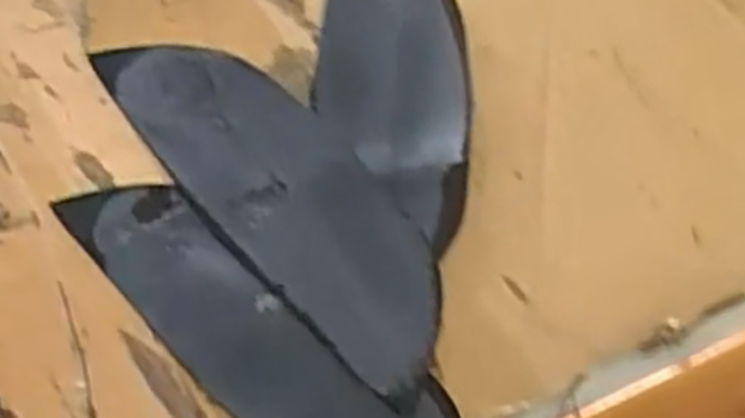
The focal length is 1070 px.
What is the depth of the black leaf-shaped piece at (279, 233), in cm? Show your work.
Edge pixels: (126, 49), (422, 384)
Real size ≈ 13.5 cm
Size in the image = √((422 − 126)² + (384 − 49)²) = 447 px
Distance from the camera = focal length × real size ÷ size in the image = 1070 × 13.5 ÷ 447 = 32.3 cm
